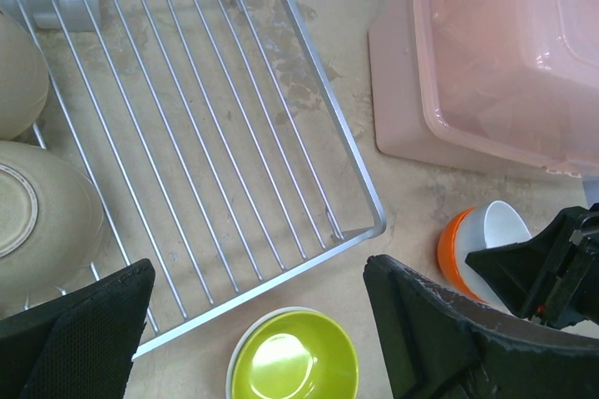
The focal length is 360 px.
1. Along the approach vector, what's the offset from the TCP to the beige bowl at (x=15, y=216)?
4.9 centimetres
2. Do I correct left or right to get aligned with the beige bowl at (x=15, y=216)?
left
